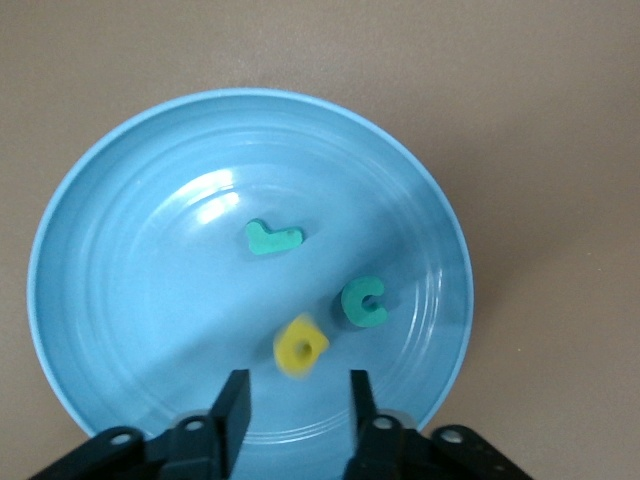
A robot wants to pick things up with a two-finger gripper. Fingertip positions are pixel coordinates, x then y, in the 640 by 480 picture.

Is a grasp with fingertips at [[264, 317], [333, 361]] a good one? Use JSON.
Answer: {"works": true}

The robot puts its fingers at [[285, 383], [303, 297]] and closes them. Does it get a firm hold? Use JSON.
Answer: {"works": true}

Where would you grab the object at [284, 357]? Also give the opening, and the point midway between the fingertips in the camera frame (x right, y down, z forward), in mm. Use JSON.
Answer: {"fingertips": [[268, 313], [328, 365]], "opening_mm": 42, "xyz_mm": [-12, 48, 196]}

